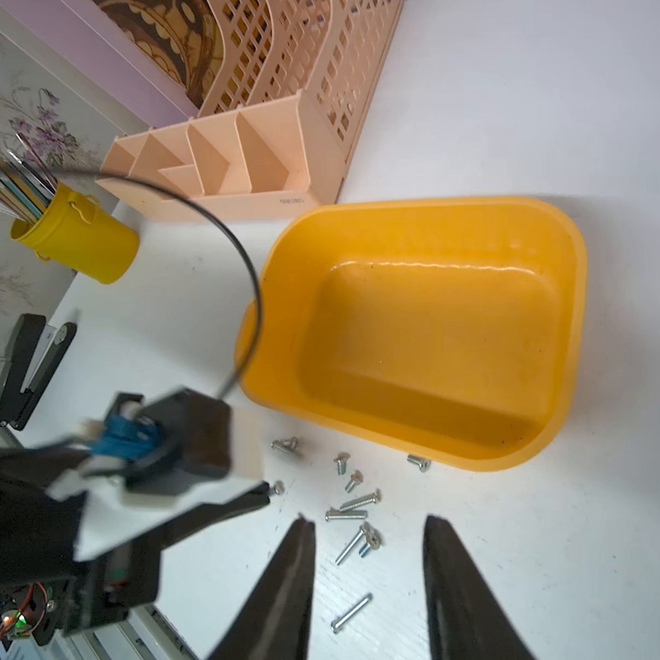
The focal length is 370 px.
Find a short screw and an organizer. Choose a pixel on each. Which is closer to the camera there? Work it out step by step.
Short screw: pixel (372, 498), depth ≈ 27.6 cm
Organizer: pixel (258, 159), depth ≈ 40.5 cm
Depths: 27.6 < 40.5
Closer: short screw
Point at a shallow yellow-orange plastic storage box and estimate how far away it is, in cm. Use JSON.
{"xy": [419, 349], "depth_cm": 30.0}
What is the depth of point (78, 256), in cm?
50.3
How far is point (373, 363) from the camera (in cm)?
31.4
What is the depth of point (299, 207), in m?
0.396
